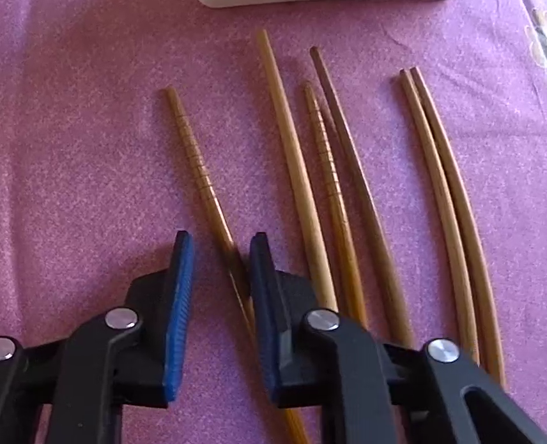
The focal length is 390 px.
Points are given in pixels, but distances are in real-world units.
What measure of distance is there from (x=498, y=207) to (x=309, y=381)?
126 mm

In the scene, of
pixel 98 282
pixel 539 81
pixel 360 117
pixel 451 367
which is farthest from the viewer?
pixel 539 81

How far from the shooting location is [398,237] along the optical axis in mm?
143

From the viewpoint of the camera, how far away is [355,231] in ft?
0.458

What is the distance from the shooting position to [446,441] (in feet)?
0.189

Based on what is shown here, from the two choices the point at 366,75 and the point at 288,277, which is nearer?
the point at 288,277

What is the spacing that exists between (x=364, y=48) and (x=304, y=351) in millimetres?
122

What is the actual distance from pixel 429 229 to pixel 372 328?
0.043 metres

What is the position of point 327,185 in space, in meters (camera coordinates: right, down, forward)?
(0.019, -0.012, 0.137)

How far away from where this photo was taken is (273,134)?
137 millimetres

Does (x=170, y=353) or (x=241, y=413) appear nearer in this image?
(x=170, y=353)

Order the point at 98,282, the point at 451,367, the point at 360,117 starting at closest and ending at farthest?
the point at 451,367
the point at 98,282
the point at 360,117

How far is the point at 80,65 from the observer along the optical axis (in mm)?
125

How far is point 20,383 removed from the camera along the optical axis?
6.1 centimetres

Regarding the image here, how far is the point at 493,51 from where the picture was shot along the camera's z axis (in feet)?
0.531

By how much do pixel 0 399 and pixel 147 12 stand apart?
0.139 metres

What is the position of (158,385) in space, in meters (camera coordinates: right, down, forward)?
(-0.020, 0.032, 0.068)

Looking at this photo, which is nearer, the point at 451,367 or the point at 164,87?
the point at 451,367

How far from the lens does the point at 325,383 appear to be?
0.242 feet

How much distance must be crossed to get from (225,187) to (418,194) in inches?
2.92

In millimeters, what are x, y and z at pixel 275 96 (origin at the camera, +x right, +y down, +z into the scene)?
(1, -44, 134)

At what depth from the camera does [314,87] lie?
14.1 centimetres

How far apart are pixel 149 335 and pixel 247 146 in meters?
0.078
